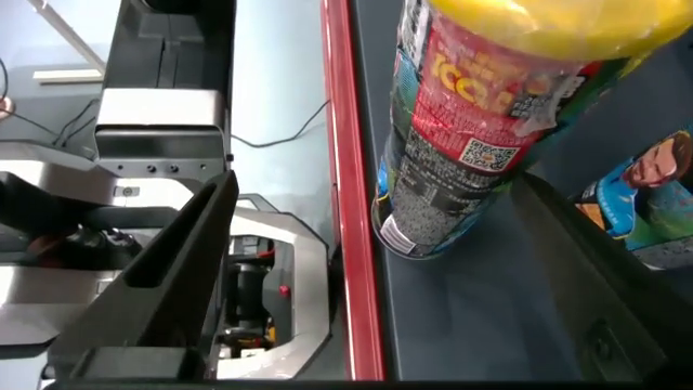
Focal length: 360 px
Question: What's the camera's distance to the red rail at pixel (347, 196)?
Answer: The red rail at pixel (347, 196) sits about 296 mm away.

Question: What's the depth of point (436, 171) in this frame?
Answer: I'd say 124 mm.

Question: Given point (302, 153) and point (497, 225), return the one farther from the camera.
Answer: Point (302, 153), by depth.

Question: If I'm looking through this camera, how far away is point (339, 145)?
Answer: Estimated at 315 mm.

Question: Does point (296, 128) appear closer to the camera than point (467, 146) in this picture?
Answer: No.

